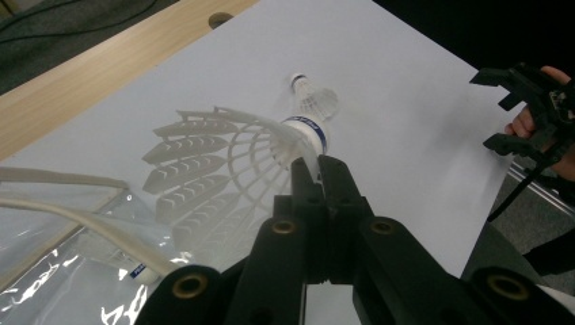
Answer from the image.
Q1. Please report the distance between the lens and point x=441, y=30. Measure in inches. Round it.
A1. 24 inches

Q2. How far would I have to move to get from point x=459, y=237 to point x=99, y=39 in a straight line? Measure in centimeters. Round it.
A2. 143 centimeters

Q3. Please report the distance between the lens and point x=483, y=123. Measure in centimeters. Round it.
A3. 48 centimeters

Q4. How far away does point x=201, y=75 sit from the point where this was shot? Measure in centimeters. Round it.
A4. 43 centimeters

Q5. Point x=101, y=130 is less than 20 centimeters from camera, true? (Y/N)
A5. N

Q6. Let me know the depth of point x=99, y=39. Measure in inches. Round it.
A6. 48 inches

